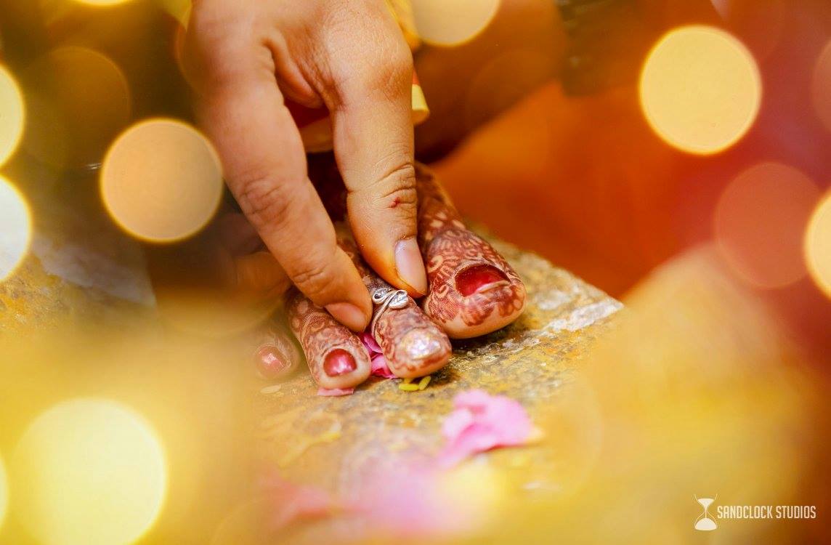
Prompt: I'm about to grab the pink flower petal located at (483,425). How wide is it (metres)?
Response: 0.026 m

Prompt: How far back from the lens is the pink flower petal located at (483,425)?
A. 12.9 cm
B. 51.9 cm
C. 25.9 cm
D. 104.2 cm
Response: C

